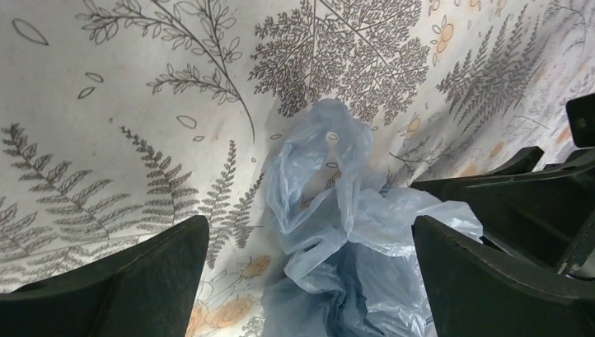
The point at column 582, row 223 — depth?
7.9 inches
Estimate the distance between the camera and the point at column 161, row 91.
4.8 inches
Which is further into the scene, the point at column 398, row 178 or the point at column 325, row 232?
the point at column 398, row 178
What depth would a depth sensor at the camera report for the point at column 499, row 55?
9.8 inches
